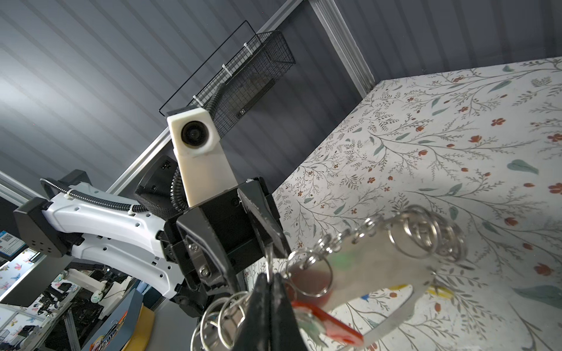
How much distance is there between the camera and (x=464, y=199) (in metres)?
0.291

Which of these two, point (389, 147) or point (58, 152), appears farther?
point (58, 152)

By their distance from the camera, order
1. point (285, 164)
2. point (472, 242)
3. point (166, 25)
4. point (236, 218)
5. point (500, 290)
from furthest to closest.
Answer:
point (285, 164), point (166, 25), point (472, 242), point (500, 290), point (236, 218)

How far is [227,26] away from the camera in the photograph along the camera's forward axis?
1.961 ft

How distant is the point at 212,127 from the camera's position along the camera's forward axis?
17.0 centimetres

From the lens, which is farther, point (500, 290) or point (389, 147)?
point (389, 147)

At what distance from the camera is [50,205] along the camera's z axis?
300 mm

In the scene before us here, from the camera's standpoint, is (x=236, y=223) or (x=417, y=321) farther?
(x=417, y=321)

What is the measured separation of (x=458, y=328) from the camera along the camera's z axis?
21.7 cm

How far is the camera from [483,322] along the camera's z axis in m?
0.208

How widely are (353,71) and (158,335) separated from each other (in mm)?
1068

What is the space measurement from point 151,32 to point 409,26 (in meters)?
0.694

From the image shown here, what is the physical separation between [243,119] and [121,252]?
476mm

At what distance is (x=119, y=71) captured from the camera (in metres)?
0.556

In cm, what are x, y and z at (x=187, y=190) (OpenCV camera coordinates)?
(-7.6, 1.7, 18.1)

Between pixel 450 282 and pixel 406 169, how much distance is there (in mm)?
205

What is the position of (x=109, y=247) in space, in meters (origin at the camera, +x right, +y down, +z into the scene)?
(-0.298, 0.133, 0.363)

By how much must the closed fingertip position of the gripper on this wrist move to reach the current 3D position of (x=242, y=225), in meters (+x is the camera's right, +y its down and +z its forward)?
(-0.026, -0.002, 0.095)

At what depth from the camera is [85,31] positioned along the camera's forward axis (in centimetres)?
51.6

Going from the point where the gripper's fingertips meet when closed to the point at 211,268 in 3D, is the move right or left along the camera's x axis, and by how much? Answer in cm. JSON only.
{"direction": "left", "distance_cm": 4.6}

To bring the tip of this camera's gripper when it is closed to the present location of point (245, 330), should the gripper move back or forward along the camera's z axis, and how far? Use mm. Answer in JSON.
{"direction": "back", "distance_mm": 33}

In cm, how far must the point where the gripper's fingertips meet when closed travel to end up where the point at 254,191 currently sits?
8.5

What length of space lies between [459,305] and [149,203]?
380 millimetres

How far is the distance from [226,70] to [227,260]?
607mm

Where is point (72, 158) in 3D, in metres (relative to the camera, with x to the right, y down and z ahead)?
(-0.581, -0.034, 0.577)

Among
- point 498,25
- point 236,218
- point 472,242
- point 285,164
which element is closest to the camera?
point 236,218

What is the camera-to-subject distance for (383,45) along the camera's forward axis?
0.605 m
